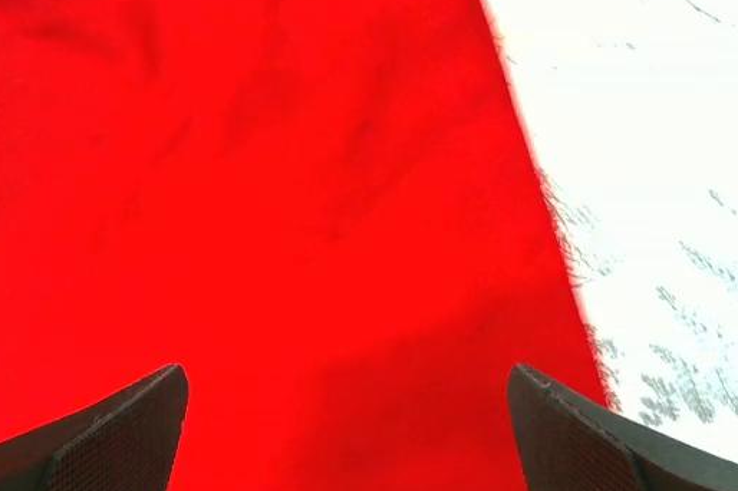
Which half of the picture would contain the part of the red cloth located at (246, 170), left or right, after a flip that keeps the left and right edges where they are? left
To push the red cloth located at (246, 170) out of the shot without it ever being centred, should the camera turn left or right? right
